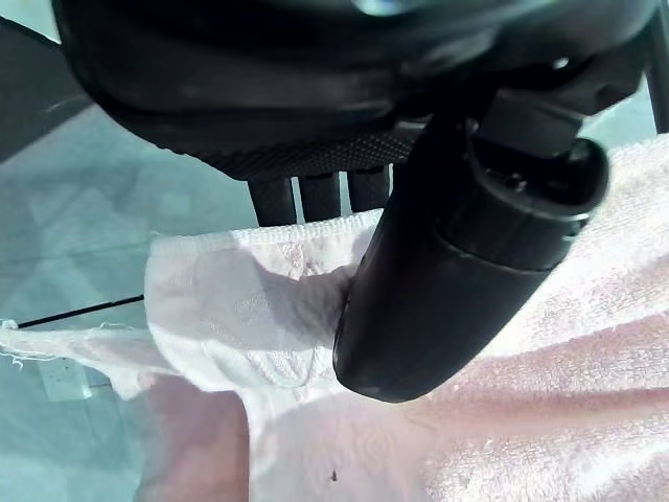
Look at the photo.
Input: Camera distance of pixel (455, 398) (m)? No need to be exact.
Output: Looks like 0.13 m.
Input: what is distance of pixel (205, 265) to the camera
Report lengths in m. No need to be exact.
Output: Looks like 0.10 m.
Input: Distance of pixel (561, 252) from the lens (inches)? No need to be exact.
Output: Estimated at 2 in.
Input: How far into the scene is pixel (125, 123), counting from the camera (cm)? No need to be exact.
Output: That's 6 cm.
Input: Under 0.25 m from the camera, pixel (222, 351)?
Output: Yes
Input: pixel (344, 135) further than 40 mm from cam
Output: Yes
